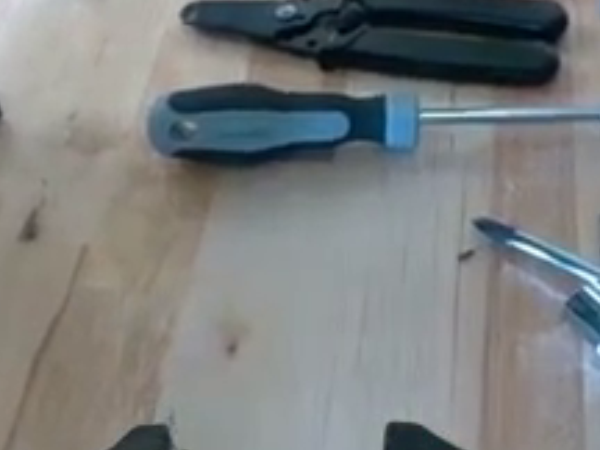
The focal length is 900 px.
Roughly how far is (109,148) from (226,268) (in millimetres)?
86

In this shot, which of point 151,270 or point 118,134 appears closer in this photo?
point 151,270

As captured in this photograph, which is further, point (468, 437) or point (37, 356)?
point (37, 356)

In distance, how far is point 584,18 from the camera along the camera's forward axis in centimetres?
39.3

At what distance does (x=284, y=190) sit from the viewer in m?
0.34

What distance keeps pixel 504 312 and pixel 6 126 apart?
0.23m

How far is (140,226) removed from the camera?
1.113ft

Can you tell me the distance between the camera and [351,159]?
0.35 meters

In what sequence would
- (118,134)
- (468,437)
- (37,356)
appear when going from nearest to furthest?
(468,437) < (37,356) < (118,134)

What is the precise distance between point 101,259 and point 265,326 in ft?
0.23

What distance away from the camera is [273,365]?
293 millimetres

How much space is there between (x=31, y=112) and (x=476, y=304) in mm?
212

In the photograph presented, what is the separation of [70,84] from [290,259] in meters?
0.15

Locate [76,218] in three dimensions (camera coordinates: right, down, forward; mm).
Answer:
(-88, -3, 346)

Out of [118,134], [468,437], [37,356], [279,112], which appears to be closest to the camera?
[468,437]

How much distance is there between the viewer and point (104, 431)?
281 millimetres

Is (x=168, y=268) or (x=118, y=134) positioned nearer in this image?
(x=168, y=268)

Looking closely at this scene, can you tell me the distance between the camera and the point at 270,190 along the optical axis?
0.34 metres

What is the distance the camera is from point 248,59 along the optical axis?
0.40 metres

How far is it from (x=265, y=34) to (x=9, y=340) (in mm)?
175

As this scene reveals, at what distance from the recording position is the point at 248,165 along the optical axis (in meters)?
0.35

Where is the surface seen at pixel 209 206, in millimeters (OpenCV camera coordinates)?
(-35, -7, 342)

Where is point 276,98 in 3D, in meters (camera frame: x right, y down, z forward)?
(-0.010, -0.046, 0.341)
